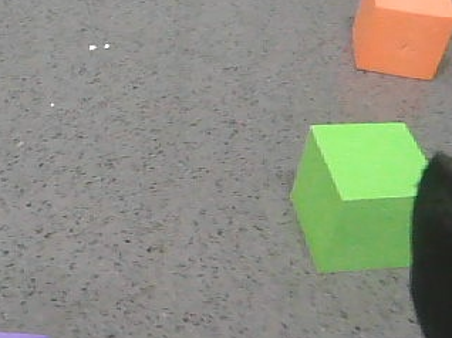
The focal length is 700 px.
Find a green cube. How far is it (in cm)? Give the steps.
Position in the image: (361, 169)
Opposite edges: (357, 123), (361, 268)
Apparent span = √((361 − 357)² + (268 − 123)²) = 145 px
True span ≈ 8.4 cm
Distance = focal length × true span ÷ apparent span = 700 × 8.4 ÷ 145 = 40.6 cm
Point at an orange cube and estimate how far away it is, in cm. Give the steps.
Position in the image: (405, 19)
Opposite edges: (356, 16), (451, 33)
Apparent span = √((451 − 356)² + (33 − 16)²) = 97 px
True span ≈ 7.7 cm
Distance = focal length × true span ÷ apparent span = 700 × 7.7 ÷ 97 = 55.6 cm
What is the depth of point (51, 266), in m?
0.388
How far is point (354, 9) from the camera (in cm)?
64.9
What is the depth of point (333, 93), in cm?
54.3
